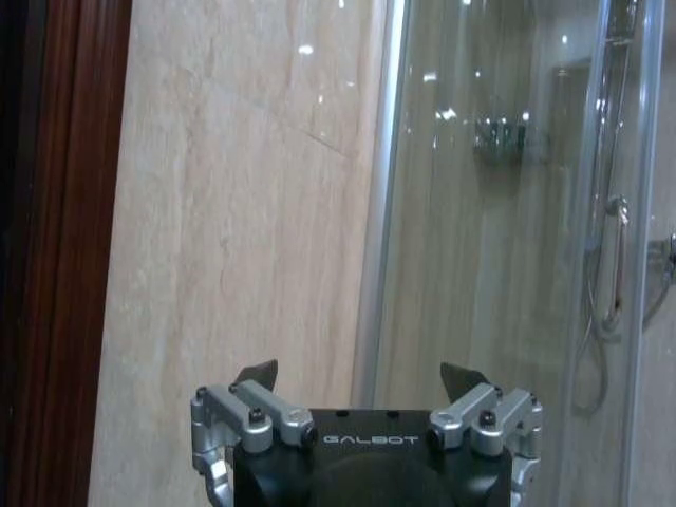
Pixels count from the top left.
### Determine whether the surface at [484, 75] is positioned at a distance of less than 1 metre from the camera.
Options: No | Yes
Yes

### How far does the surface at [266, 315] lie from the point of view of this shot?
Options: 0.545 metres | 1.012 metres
0.545 metres

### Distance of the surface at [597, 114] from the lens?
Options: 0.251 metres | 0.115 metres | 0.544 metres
0.544 metres

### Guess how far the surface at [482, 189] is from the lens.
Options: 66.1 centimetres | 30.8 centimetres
66.1 centimetres

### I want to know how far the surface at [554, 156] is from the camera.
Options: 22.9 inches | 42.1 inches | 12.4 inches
22.9 inches

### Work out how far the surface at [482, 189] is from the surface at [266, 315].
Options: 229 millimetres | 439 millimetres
439 millimetres

